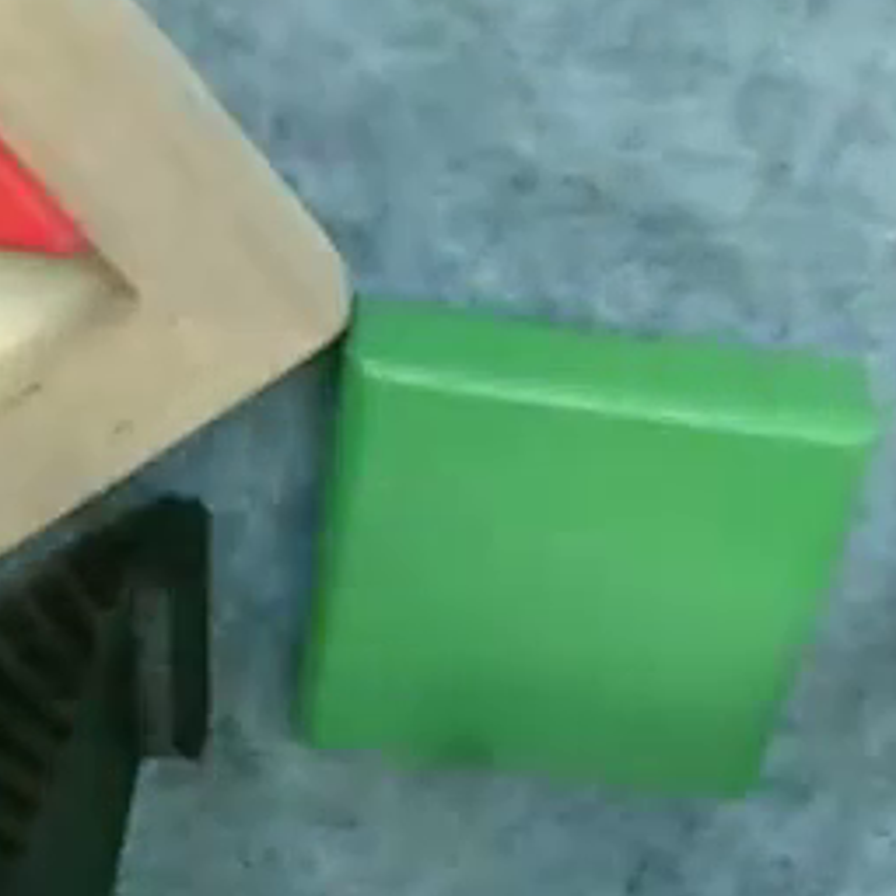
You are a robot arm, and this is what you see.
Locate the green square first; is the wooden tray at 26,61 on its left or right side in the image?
left
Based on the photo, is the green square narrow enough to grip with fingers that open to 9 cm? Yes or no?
yes
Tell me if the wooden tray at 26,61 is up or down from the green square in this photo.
up
